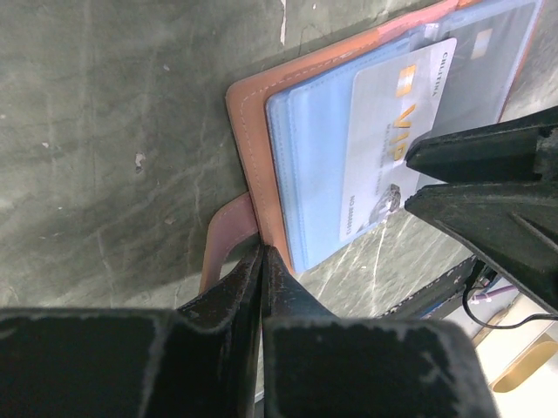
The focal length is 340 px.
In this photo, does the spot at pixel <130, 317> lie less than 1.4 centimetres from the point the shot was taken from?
No.

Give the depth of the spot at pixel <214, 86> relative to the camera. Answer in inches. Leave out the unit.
3.9

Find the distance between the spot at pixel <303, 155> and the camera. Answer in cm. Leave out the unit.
12.4

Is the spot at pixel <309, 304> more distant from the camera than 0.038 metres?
Yes.

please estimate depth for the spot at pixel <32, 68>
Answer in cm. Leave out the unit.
7.3

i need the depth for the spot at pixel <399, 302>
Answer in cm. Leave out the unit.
31.3

